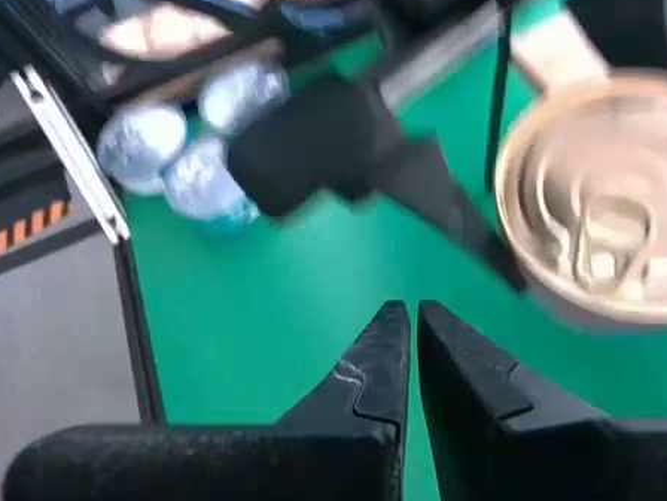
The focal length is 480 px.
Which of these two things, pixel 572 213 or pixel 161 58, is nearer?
pixel 572 213

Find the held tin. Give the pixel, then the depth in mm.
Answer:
(642, 202), 141 mm

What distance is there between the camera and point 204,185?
1.368 feet

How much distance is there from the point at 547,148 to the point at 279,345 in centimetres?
26.8

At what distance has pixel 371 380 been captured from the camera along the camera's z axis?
6.9cm

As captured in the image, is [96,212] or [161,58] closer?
[96,212]

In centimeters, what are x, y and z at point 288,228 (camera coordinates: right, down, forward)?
(-3.8, -1.9, 42.1)

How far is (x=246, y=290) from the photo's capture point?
40.4cm

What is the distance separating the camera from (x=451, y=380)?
7.6 cm

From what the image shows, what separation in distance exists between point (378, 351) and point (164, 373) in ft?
1.143

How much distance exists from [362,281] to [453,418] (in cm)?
30.8

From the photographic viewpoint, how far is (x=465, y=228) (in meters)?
0.154

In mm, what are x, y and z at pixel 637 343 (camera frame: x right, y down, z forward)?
(209, 64, 314)

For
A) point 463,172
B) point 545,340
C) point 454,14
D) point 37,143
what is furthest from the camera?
point 37,143

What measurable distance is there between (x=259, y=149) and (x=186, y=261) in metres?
0.319

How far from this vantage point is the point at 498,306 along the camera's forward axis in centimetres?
34.9

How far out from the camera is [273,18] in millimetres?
458

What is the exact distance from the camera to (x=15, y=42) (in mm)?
396
